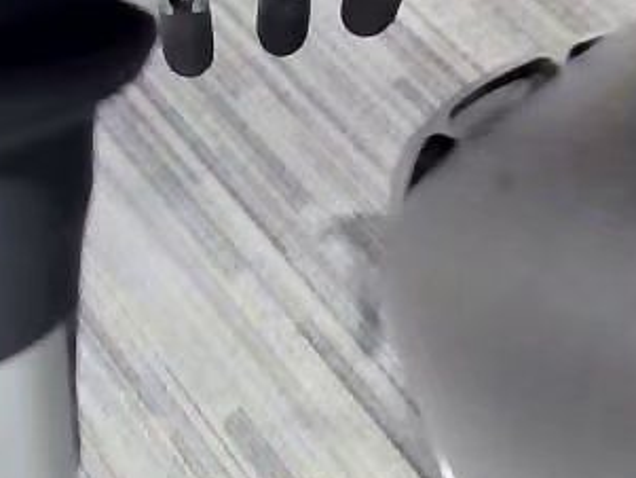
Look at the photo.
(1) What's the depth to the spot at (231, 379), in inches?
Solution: The camera is 27.8 inches from the spot at (231, 379).
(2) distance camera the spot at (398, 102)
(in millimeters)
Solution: It's about 664 millimeters away.
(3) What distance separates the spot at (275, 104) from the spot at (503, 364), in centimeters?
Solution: Around 56.0 centimeters, point to point.
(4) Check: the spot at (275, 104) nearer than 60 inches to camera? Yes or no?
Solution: yes
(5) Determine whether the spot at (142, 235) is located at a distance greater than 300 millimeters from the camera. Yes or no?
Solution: yes
